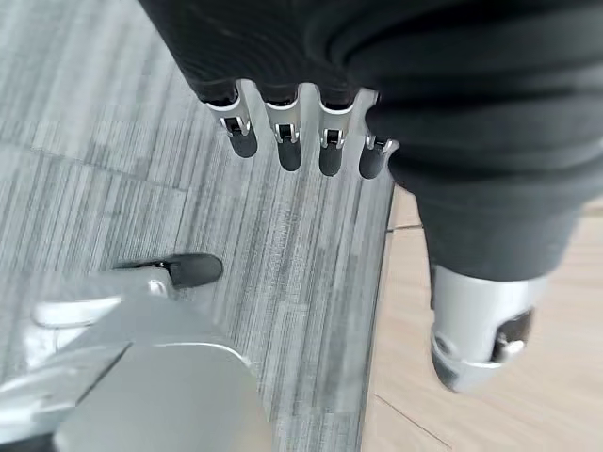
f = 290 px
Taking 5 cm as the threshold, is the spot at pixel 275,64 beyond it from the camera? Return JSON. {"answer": true}
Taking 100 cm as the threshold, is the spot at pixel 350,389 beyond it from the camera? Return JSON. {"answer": false}
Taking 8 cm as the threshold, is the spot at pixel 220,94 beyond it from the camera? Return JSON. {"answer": true}
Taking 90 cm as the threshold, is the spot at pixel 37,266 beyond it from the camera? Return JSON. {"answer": false}
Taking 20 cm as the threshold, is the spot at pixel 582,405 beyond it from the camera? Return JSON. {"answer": true}
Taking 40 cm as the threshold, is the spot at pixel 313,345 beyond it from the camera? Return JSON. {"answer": true}
